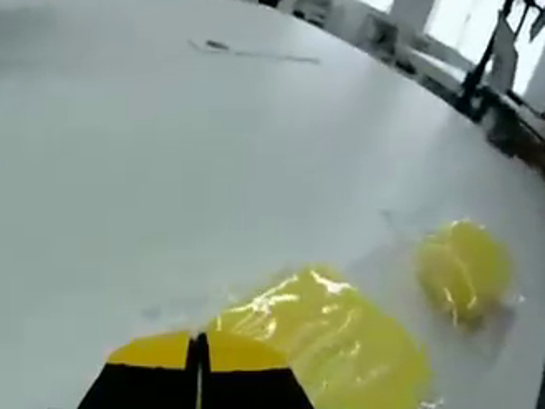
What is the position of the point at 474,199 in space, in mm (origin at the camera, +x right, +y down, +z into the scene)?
(272, 2, 412)

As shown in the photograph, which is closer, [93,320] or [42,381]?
[42,381]

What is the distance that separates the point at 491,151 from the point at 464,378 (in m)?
0.646

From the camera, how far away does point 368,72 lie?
29.56 inches

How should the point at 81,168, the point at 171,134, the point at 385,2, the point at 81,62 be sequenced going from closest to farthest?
the point at 81,168 < the point at 171,134 < the point at 81,62 < the point at 385,2

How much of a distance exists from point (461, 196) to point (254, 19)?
670mm

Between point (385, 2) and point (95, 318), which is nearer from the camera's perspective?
point (95, 318)

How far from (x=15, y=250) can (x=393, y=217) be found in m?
0.281

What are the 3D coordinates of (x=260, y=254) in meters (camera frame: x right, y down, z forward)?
(-0.006, 0.030, 0.208)

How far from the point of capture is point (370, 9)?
13.002 ft

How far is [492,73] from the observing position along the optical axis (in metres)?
0.861

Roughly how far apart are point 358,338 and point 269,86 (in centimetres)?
35.7

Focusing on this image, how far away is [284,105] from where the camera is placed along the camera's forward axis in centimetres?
39.6

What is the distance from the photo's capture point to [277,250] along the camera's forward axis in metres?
0.216

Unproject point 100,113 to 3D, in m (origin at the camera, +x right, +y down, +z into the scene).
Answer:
(-0.139, -0.073, 0.253)

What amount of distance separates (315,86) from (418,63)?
1.915 meters

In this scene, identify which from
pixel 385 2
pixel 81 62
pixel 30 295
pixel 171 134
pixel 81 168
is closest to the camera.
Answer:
pixel 30 295

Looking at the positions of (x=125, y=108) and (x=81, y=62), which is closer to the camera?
(x=125, y=108)

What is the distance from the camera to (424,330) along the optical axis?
209 millimetres

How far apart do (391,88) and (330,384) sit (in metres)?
0.700

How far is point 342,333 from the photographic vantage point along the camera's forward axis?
0.447 ft

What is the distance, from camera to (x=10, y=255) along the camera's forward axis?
0.136m

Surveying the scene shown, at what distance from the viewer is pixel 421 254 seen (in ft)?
0.847
